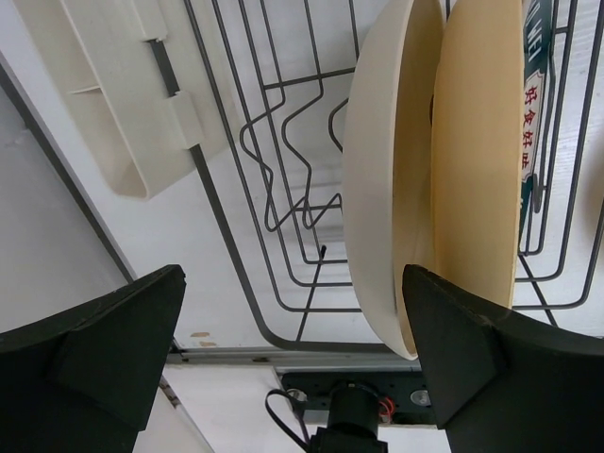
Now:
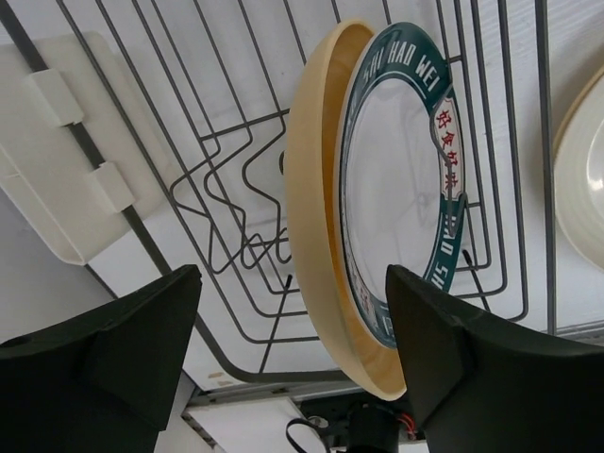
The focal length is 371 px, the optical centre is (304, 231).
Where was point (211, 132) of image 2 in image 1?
[279, 81]
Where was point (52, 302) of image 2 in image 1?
[34, 232]
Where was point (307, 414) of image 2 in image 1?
[287, 386]
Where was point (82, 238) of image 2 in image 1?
[149, 168]
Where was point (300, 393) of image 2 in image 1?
[284, 364]
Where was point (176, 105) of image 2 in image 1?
[243, 45]
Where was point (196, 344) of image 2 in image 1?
[187, 301]
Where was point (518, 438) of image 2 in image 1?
on the gripper
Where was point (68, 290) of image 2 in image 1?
[52, 221]
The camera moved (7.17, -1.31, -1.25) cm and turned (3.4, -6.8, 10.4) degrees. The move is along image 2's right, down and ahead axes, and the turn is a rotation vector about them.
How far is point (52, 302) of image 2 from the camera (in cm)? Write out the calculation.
Match in image 1: (34, 232)
Lens distortion: small
Corrected for the turn = (34, 232) rotated by (-3.4, 6.8, -10.4) degrees = (101, 295)
Disparity in x = 101 − 52 = 49 px
Pixels from centre = 101 − 304 = -203 px
Depth = (focal length × move right − pixels from centre × move ahead) ÷ disparity = (371 × 7.17 − (-203) × (-1.25)) ÷ 49 = (2660.07 − 253.75) ÷ 49 = 2406.32 ÷ 49 = 49.1 cm
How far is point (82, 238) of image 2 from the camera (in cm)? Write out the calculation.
Match in image 1: (149, 168)
Lens distortion: small
Corrected for the turn = (149, 168) rotated by (-3.4, 6.8, -10.4) degrees = (193, 216)
Disparity in x = 193 − 82 = 111 px
Pixels from centre = 193 − 304 = -111 px
Depth = (focal length × move right − pixels from centre × move ahead) ÷ disparity = (371 × 7.17 − (-111) × (-1.25)) ÷ 111 = (2660.07 − 138.75) ÷ 111 = 2521.32 ÷ 111 = 22.7 cm
